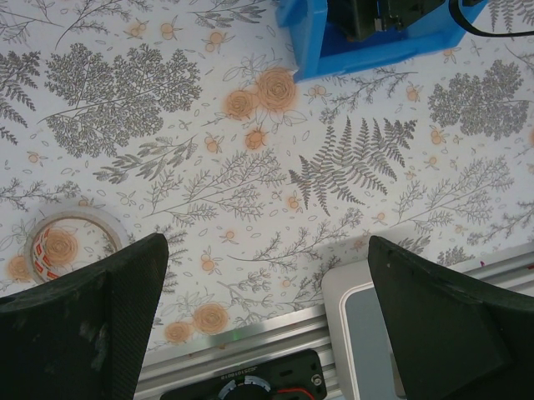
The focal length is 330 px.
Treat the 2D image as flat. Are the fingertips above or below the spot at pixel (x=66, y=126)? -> Below.
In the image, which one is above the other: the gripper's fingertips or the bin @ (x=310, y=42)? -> The bin @ (x=310, y=42).
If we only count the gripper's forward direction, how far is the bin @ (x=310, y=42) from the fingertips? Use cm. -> 17.5 cm.
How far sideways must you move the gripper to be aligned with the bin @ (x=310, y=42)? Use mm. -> Right by 33 mm.
